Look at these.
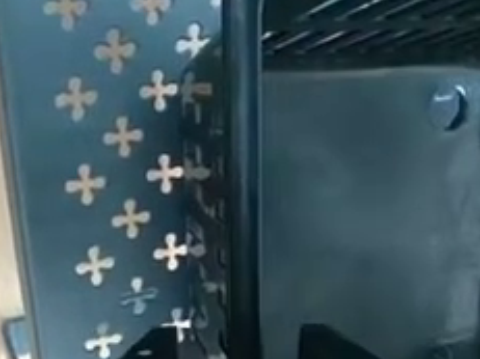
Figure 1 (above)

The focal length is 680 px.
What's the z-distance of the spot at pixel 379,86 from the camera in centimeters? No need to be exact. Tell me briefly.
Close to 16 centimeters.
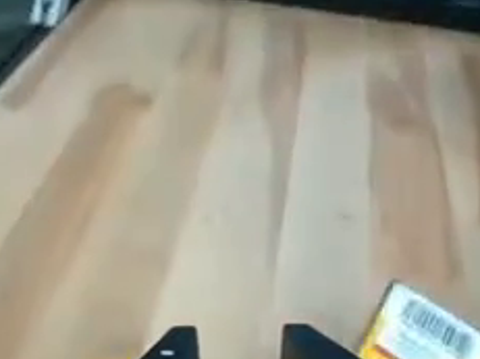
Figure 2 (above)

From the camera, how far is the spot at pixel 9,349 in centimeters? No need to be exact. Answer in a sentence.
That's 25 centimeters.
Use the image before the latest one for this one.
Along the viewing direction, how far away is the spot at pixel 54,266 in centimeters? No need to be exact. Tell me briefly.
Close to 13 centimeters.
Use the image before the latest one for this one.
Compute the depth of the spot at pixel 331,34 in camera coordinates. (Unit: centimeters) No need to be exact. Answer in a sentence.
Its depth is about 13 centimeters.
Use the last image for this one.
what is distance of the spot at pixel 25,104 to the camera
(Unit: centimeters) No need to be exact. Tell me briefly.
Approximately 41 centimeters.
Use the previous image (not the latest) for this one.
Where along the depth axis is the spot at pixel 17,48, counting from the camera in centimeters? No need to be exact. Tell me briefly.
Maybe 12 centimeters.
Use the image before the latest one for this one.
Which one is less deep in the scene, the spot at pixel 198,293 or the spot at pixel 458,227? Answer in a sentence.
The spot at pixel 198,293 is closer.
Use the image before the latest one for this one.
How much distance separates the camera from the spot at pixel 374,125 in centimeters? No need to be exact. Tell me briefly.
Around 16 centimeters.
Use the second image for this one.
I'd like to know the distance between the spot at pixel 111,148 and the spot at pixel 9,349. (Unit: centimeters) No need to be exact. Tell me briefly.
Roughly 15 centimeters in a straight line.
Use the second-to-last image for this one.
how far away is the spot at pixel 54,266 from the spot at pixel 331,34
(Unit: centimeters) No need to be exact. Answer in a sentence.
It's about 7 centimeters.
